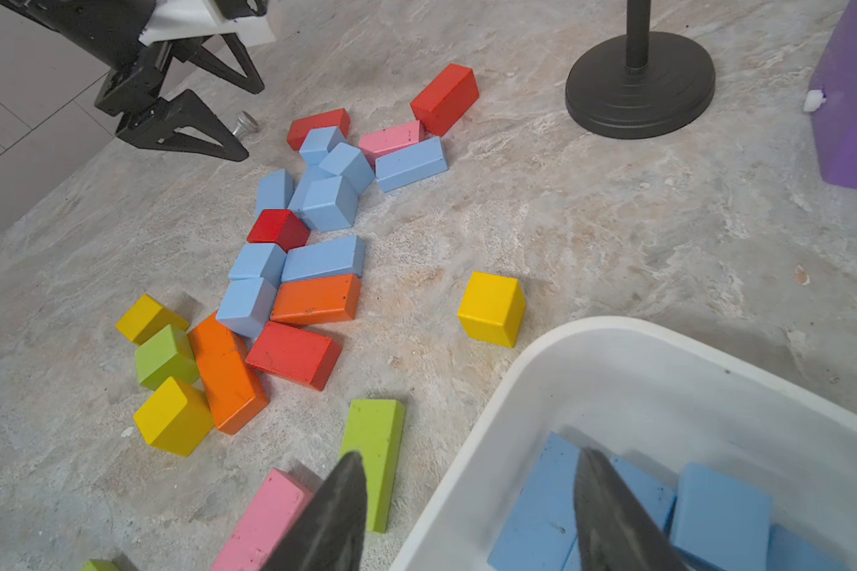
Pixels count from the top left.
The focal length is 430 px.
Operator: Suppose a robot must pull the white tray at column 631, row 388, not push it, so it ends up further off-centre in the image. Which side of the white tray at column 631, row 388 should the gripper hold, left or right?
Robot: right
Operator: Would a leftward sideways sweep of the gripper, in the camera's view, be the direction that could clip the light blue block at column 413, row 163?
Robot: yes
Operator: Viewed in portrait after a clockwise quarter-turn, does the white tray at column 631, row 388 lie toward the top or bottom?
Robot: bottom
